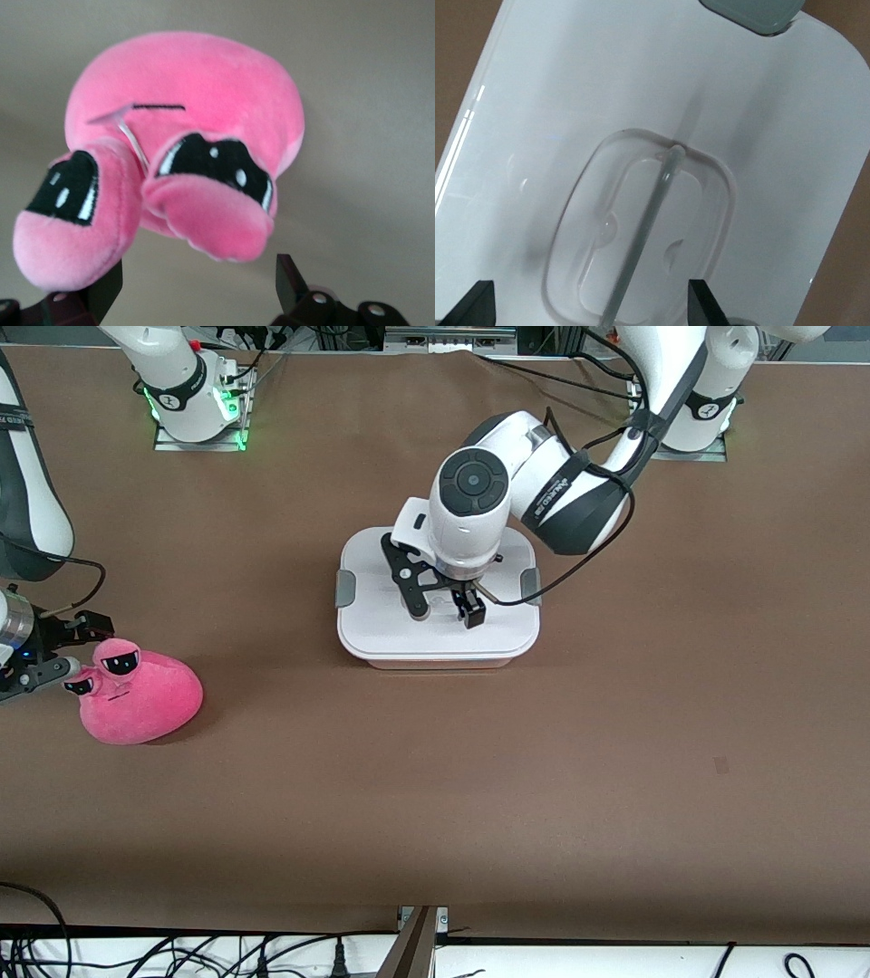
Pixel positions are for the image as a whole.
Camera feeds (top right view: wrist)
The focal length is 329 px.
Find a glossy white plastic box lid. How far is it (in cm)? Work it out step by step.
Location: (618, 109)
Endpoints: (455, 123), (819, 263)
Apparent size = sqrt((819 - 455)^2 + (263 - 123)^2) = 390 px
True size ≈ 24.1 cm
Distance from the camera = focal length * true size / apparent size = 329 * 24.1 / 390 = 20.3 cm
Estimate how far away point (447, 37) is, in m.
0.290
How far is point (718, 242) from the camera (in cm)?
20.4
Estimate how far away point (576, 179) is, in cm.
18.7
